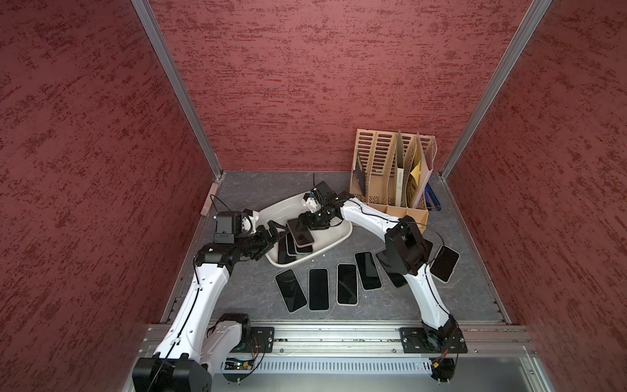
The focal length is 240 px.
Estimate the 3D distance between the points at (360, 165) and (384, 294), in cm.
56.7
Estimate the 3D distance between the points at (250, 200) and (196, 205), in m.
0.23
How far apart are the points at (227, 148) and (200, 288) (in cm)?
82.9
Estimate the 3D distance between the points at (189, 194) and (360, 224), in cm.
75.7
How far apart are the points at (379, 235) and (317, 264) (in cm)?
37.6
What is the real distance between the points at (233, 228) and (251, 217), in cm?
13.0
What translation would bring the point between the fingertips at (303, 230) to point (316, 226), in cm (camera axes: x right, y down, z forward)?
5.5, -2.5, -8.6
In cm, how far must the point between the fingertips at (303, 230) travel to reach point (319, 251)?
11.9
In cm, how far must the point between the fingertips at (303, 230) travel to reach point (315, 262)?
13.5
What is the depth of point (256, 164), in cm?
124.4
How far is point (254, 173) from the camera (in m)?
1.23
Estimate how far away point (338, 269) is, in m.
0.90
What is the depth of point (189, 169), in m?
1.01
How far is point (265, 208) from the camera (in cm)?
98.9
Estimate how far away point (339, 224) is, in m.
0.84
